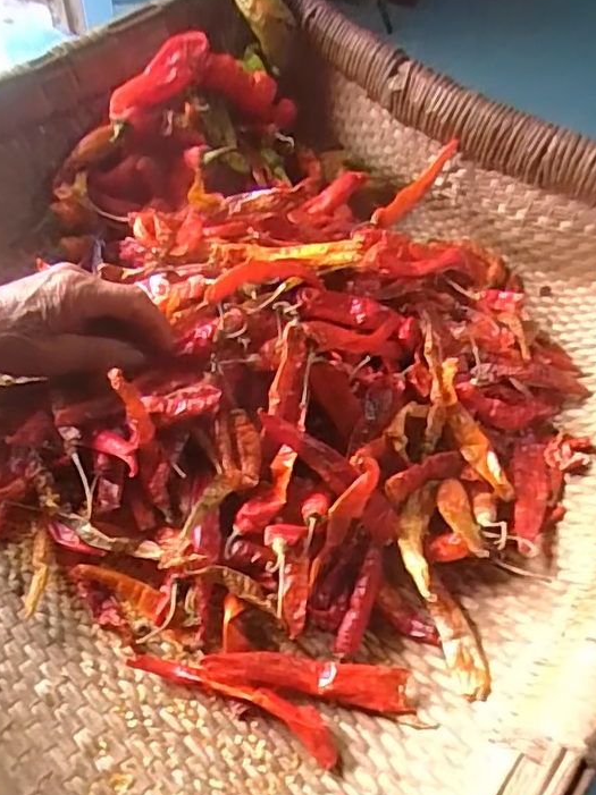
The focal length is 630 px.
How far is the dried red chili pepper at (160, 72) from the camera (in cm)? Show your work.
Endpoints: (113, 122), (205, 34)
Real size ≈ 10.6 cm
Apparent size = √((205 − 113)² + (122 − 34)²) = 127 px
Depth = focal length × real size / apparent size = 630 × 10.6 / 127 = 52.6 cm
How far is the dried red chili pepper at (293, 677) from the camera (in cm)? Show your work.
Endpoints: (201, 668), (406, 694)
Real size ≈ 11.2 cm
Apparent size = √((406 − 201)² + (694 − 668)²) = 207 px
Depth = focal length × real size / apparent size = 630 × 11.2 / 207 = 34.1 cm
